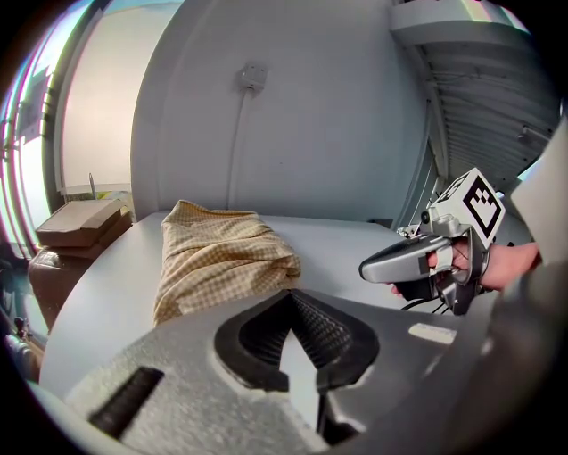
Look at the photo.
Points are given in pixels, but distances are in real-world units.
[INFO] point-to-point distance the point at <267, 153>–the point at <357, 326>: 54.5 cm
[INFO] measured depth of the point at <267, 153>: 47.3 cm
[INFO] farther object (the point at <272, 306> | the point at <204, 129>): the point at <204, 129>
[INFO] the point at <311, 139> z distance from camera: 51.2 cm
